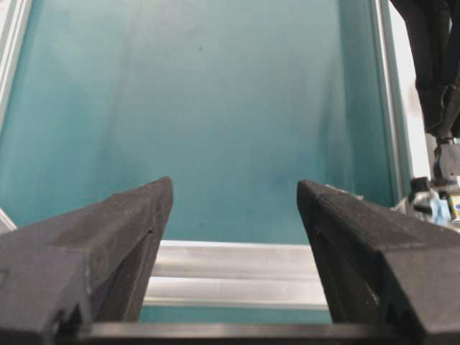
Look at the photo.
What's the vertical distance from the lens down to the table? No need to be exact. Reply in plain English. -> It's 25 centimetres up.
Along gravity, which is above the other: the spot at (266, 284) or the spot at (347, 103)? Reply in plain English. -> The spot at (266, 284) is higher.
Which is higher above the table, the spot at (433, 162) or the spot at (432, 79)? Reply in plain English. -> It's the spot at (432, 79).
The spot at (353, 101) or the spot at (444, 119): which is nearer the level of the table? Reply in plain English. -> It's the spot at (353, 101).
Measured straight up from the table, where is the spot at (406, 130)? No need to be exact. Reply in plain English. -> It's 2 centimetres up.
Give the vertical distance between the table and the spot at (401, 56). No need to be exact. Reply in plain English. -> It's 2 centimetres up.
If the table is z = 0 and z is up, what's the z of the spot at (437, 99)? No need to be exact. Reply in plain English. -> Its height is 9 centimetres.
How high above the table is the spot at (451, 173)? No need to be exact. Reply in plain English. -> It's 7 centimetres up.
